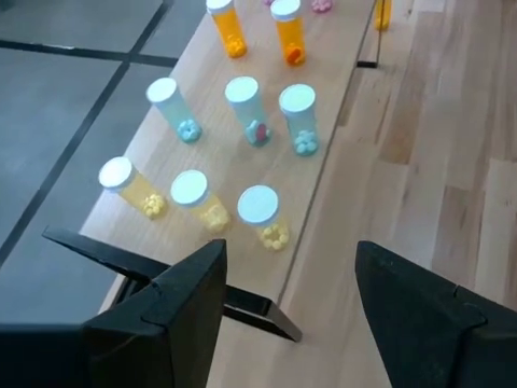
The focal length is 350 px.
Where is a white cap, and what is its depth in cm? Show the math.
Location: (257, 203)
Endpoints: (237, 205), (278, 205)
Size in pixels = 278 - 237 = 41 px
Real size ≈ 2.6 cm
Distance from the camera = focal length × real size / size in pixels = 350 × 2.6 / 41 = 22.2 cm
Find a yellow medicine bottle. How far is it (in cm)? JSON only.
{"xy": [121, 179], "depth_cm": 25.5}
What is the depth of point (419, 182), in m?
0.424
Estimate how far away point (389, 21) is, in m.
0.556
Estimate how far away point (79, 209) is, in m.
1.625
